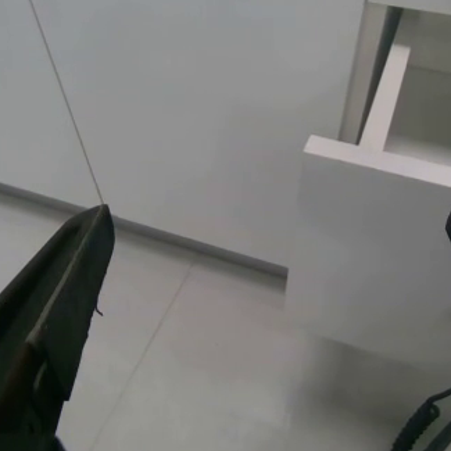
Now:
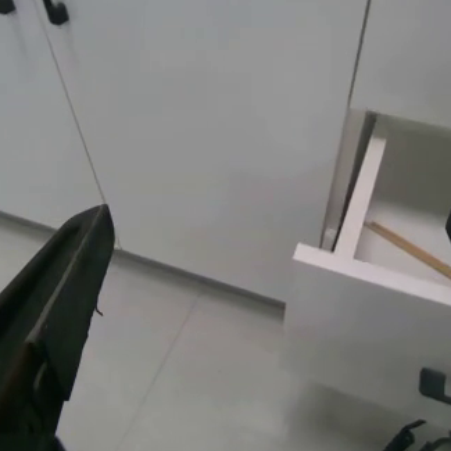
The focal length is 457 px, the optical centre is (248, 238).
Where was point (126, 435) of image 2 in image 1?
[111, 416]
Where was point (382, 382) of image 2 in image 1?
[410, 330]
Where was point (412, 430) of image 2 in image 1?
[437, 403]
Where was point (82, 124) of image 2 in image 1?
[55, 53]
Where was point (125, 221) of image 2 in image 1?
[109, 175]
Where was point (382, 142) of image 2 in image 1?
[405, 51]
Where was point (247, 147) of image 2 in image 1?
[243, 67]
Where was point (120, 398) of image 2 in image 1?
[104, 376]
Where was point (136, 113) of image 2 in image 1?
[114, 32]
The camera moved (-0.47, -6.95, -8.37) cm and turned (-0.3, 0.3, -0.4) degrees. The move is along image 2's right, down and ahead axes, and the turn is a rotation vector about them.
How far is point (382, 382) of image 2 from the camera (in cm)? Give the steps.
In image 1: (410, 330)
Lens distortion: small
Corrected for the turn = (410, 330) rotated by (0.3, -0.3, 0.4) degrees = (407, 328)
Parallax in y = 328 - 382 = -54 px
Pixels from centre = 328 - 238 = 90 px
Depth = (focal length * move down - pixels from centre * move ahead) / parallax = (457 * (-6.95) - 90 * (-8.37)) / (-54) = (-3176.15 - (-753.3)) / (-54) = -2422.85 / (-54) = 44.9 cm
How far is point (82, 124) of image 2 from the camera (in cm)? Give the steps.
In image 1: (55, 53)
Lens distortion: small
Corrected for the turn = (55, 53) rotated by (0.3, -0.3, 0.4) degrees = (53, 48)
Parallax in y = 48 - 124 = -76 px
Pixels from centre = 48 - 238 = -190 px
Depth = (focal length * move down - pixels from centre * move ahead) / parallax = (457 * (-6.95) - (-190) * (-8.37)) / (-76) = (-3176.15 - 1590.3) / (-76) = -4766.45 / (-76) = 62.7 cm
